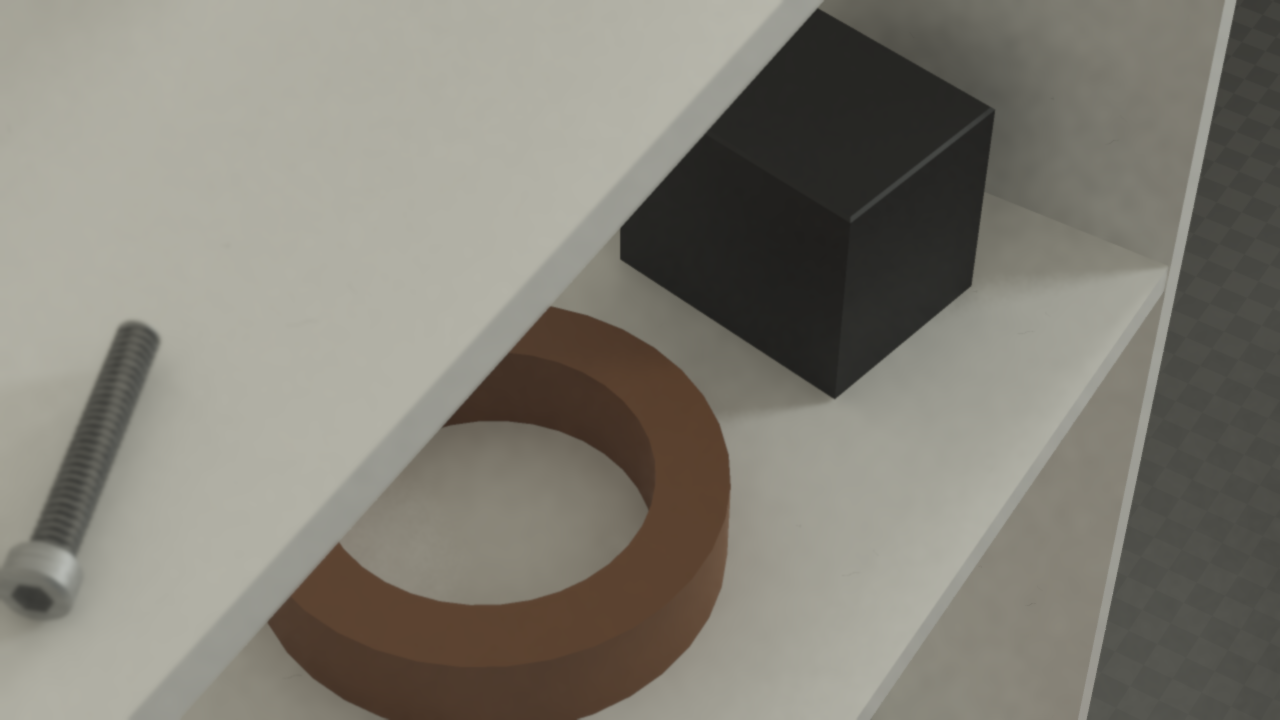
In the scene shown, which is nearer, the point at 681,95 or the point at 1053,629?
the point at 681,95

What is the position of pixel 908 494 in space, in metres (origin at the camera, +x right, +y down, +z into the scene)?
(0.063, 0.032, 0.667)

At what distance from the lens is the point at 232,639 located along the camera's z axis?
340 mm

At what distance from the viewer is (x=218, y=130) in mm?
394

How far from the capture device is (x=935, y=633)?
871 millimetres

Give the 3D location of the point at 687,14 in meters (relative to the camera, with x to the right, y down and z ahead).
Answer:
(0.007, -0.050, 0.413)

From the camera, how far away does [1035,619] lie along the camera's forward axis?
841mm

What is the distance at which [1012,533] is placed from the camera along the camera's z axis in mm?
821

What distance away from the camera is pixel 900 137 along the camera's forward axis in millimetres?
664

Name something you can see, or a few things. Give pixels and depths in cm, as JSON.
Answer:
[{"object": "box", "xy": [824, 206], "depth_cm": 64.8}]

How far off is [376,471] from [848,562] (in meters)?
0.309

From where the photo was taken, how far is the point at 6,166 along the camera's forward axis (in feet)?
1.276

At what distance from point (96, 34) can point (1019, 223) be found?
1.210 feet

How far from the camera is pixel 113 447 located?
346mm

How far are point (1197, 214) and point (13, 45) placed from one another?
198.0 centimetres

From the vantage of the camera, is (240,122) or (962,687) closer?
(240,122)

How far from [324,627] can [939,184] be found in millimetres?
181

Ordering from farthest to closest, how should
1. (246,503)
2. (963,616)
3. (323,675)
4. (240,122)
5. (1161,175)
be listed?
(963,616) > (1161,175) > (323,675) > (240,122) > (246,503)
